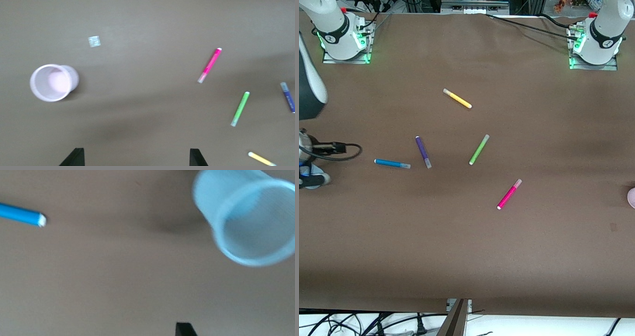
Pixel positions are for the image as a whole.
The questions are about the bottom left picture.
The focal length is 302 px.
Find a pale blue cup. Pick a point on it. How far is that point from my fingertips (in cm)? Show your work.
Where the fingertips would meet: at (90, 329), depth ≈ 16.4 cm
Pale blue cup: at (256, 213), depth ≈ 35.7 cm
Forward = object depth - fingertip depth = 35.7 - 16.4 = 19.3 cm
Right of the fingertips ≈ 18.5 cm
Down from the fingertips ≈ -6.7 cm
Distance = √(forward² + right² + down²) = √(19.3² + 18.5² + (-6.7)²) = 27.6 cm
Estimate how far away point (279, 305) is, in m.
0.453
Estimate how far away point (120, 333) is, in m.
0.469
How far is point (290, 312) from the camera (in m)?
0.460
